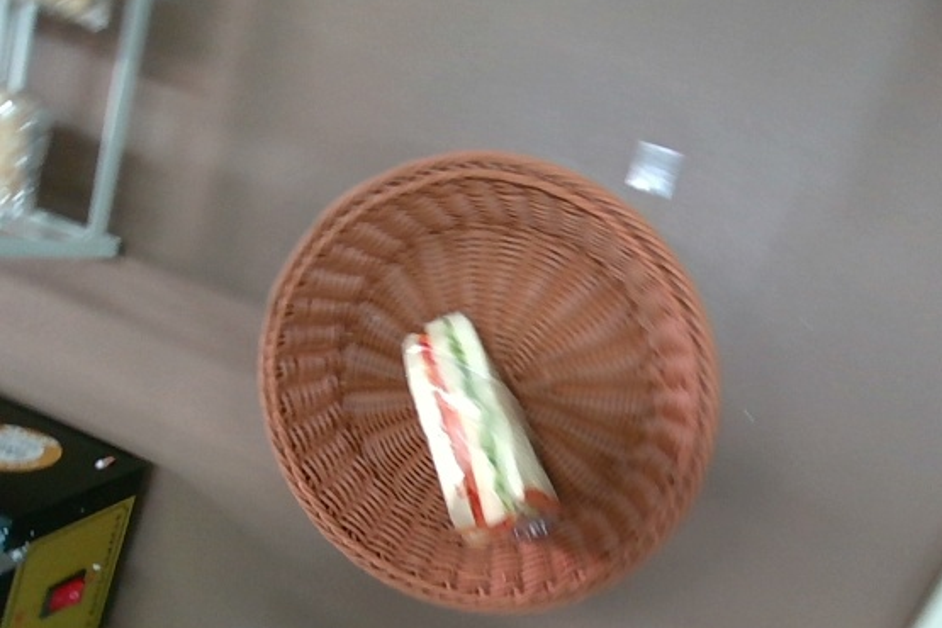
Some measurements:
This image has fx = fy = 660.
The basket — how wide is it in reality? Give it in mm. approx. 293 millimetres
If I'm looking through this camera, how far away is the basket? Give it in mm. approx. 438 millimetres
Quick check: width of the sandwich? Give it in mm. approx. 59 millimetres
